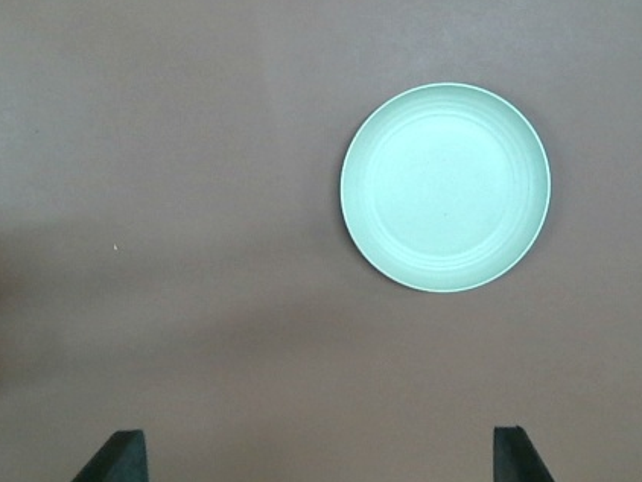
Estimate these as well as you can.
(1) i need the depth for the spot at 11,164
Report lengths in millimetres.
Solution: About 676 millimetres.
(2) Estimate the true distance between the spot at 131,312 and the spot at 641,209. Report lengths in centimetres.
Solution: About 59 centimetres.
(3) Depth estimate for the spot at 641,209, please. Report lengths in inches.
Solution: About 25 inches.
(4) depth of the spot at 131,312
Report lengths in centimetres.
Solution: About 70 centimetres.
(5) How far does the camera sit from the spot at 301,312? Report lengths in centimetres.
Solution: About 68 centimetres.
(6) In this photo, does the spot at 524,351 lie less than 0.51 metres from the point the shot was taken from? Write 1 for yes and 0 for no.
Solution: 0
